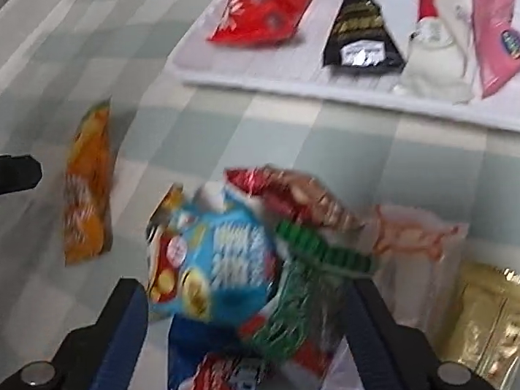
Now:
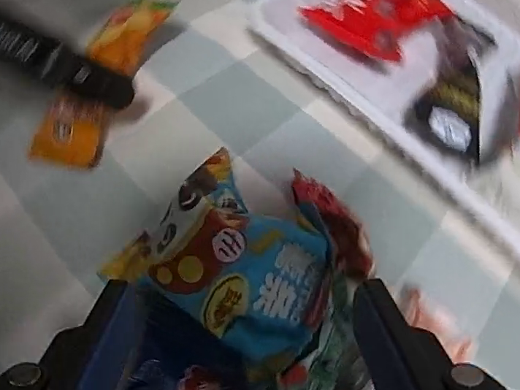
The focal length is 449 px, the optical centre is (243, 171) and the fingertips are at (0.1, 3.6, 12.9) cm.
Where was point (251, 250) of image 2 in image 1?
[192, 246]
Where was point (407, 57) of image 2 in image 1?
[309, 18]
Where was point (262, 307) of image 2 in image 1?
[221, 284]
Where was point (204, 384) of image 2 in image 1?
[217, 362]
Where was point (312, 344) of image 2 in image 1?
[272, 293]
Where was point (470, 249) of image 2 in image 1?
[436, 141]
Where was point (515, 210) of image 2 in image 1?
[447, 86]
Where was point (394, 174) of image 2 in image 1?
[336, 120]
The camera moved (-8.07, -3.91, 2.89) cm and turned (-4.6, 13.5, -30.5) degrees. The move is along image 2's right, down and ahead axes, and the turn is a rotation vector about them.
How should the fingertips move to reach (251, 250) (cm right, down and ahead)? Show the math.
Match in image 1: (192, 246)
Lens distortion: small
Corrected for the turn = (192, 246) rotated by (4.6, -13.5, 30.5) degrees = (62, 148)
Shift in x = 62 - 251 = -189 px
Pixels from centre = 62 - 243 = -181 px
Depth = (focal length · move right - pixels from centre · move ahead) / shift = (449 · (-8.07) - (-181) · 2.89) / (-189) = (-3623.43 - (-523.09)) / (-189) = -3100.34 / (-189) = 16.4 cm
Right of the camera = (x - centre x) · depth / focal length = (251 - 243) · 16.4 / 449 = 0.3 cm
Down from the camera = (y - centre y) · depth / focal length = (250 - 171) · 16.4 / 449 = 2.9 cm
Offset = (right, down, depth) - fingertips = (0.3, 2.9, 16.4) - (0.1, 3.6, 12.9) = (0.2, -0.7, 3.5) cm
Between the fingers? no
